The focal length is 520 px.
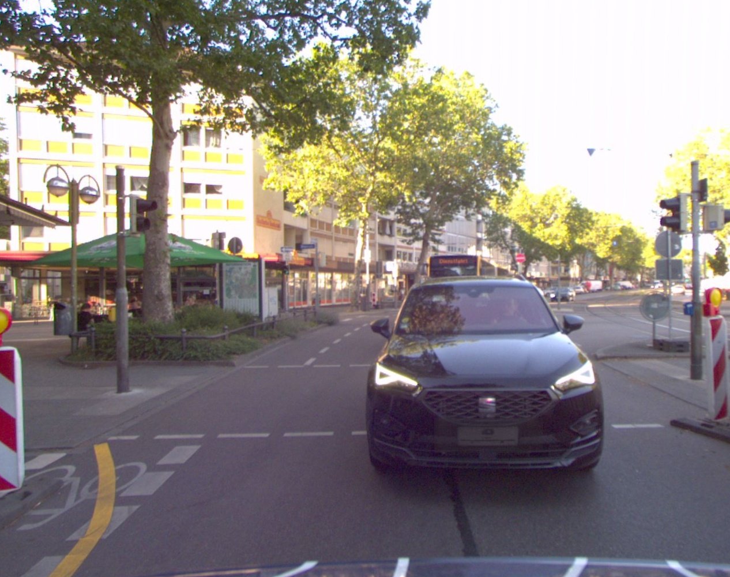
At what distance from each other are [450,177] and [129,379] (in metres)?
38.5

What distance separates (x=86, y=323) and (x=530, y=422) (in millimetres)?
12717

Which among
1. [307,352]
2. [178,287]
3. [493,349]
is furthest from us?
[178,287]

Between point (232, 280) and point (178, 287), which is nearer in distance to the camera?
point (232, 280)

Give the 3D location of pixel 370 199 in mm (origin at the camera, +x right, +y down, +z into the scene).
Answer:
(435, -5158, 30656)

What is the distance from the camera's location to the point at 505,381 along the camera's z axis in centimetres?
387

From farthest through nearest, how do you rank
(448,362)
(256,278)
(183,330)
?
(256,278) → (183,330) → (448,362)

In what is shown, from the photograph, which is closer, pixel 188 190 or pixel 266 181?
pixel 266 181

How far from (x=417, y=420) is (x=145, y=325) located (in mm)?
10206

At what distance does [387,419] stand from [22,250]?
32497 mm

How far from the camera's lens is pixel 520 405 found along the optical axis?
11.3 feet

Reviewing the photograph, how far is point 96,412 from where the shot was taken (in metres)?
7.52

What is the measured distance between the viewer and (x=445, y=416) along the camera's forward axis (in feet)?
11.5

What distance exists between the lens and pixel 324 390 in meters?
8.57

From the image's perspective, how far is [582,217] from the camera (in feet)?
246

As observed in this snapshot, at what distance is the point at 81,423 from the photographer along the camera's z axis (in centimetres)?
695

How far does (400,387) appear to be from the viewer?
12.6ft

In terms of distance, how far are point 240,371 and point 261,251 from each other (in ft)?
78.9

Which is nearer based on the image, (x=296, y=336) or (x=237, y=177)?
(x=296, y=336)

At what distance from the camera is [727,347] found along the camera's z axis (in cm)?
486

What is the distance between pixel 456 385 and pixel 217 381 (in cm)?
679

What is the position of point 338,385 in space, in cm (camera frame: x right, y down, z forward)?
(-40, 164, 889)

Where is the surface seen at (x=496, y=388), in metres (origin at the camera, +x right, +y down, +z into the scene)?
(0.93, 0.70, 3.61)
